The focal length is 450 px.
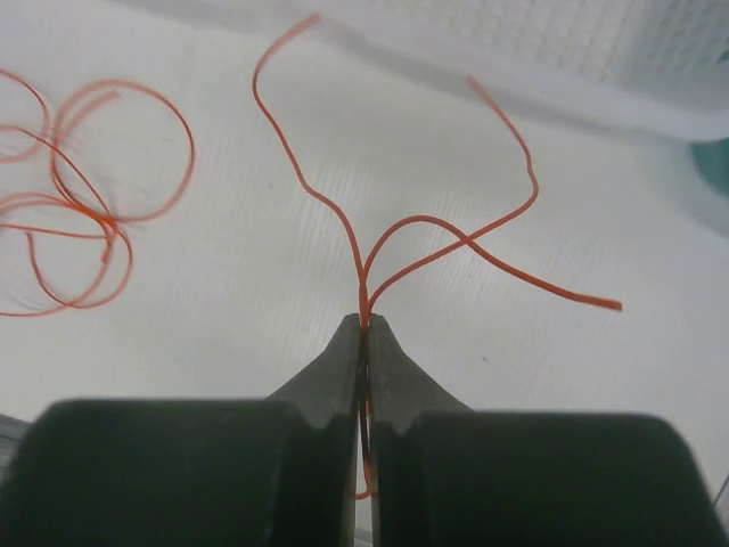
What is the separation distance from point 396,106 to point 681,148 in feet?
0.671

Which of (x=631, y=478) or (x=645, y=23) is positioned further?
(x=645, y=23)

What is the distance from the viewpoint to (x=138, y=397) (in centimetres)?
37.1

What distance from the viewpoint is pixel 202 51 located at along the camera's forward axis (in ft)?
1.047

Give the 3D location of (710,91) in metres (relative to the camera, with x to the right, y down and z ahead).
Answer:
(0.186, -0.101, 0.237)

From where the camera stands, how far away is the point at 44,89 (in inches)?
12.99

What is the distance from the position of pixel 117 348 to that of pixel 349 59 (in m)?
0.291

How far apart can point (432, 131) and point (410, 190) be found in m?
0.045

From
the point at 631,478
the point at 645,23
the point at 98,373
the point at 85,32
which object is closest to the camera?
the point at 631,478

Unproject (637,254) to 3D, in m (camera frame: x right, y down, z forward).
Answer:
(0.202, -0.019, 0.327)

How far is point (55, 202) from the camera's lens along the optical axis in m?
0.344

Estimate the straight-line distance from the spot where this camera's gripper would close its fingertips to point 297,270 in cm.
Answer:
20.2

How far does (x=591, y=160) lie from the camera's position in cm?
31.7

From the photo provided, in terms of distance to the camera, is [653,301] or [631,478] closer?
[631,478]

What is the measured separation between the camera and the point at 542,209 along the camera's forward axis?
1.067 ft

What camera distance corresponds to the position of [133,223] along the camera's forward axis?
13.55 inches

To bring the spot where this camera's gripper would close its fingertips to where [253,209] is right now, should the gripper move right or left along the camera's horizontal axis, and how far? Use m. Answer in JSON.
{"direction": "left", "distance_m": 0.084}

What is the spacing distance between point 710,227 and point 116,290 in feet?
1.493

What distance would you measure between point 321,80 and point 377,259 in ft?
0.445

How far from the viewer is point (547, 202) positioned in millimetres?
324

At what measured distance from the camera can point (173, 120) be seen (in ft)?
1.079

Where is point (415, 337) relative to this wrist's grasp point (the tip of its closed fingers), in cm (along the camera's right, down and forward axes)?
(4.0, 2.8, 19.9)

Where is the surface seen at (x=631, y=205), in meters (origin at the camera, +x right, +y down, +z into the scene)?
(0.194, -0.054, 0.321)

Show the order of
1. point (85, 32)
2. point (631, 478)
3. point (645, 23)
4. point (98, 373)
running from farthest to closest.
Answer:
point (98, 373) → point (85, 32) → point (645, 23) → point (631, 478)

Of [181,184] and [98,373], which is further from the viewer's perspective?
[98,373]

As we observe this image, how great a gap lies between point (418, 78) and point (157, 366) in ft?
0.997

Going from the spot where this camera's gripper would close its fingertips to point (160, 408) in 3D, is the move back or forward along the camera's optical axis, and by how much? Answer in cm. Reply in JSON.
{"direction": "back", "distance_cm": 11.6}
